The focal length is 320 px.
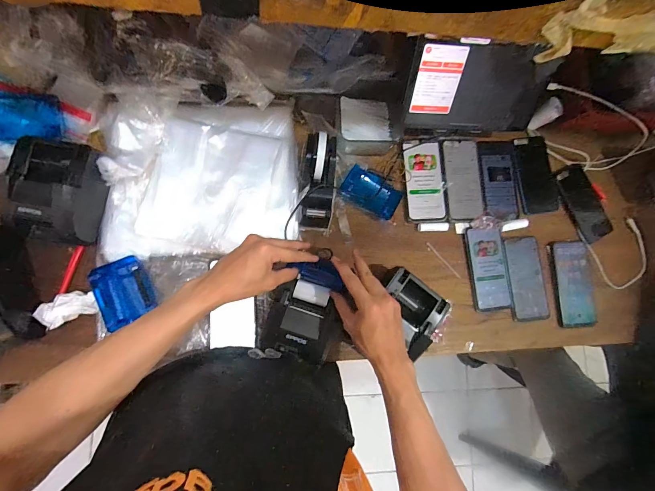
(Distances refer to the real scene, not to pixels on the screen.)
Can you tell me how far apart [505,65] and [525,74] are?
0.047 meters

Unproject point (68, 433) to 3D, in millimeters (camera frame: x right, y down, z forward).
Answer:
(-237, 172, 291)

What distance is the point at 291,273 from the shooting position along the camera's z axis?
0.454 m

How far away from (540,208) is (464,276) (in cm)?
22.5

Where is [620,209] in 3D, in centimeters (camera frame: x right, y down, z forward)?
(63.0, -7.6, 68.2)

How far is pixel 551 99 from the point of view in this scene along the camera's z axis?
621mm

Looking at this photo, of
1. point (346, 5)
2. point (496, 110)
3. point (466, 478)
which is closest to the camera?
point (346, 5)

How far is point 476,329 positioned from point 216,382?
0.475 m

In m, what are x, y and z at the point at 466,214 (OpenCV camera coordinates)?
(0.273, -0.062, 0.624)

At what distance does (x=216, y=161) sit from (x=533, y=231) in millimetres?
624

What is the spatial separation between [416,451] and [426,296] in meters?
0.247

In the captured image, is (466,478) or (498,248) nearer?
(498,248)

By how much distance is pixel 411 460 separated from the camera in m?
0.368

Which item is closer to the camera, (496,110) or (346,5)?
(346,5)

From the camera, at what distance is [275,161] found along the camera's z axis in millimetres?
555

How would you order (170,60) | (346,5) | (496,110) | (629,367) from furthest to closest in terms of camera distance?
1. (629,367)
2. (496,110)
3. (170,60)
4. (346,5)

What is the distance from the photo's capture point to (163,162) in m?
0.529

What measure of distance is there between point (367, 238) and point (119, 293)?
430mm

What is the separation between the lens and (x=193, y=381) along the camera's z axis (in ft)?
1.511

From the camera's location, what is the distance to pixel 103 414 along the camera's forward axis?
31.9cm

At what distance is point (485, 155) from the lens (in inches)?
25.91

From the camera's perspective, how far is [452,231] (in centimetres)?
62.2

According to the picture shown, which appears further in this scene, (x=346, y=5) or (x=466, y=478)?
(x=466, y=478)
